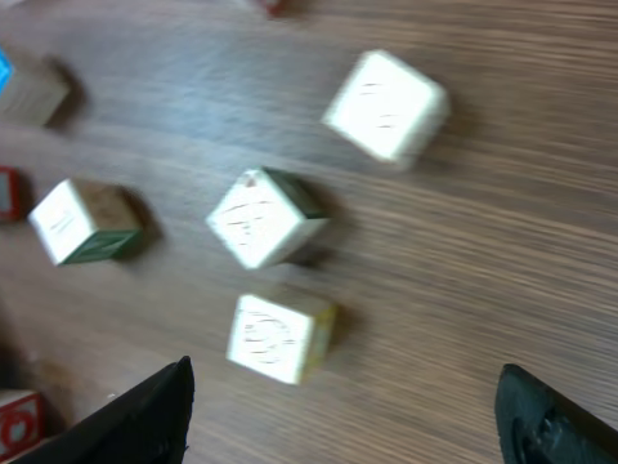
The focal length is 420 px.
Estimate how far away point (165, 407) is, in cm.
8.0
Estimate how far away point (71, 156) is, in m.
0.229
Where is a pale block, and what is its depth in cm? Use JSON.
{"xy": [388, 111], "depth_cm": 14.7}
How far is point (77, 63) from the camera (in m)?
0.226
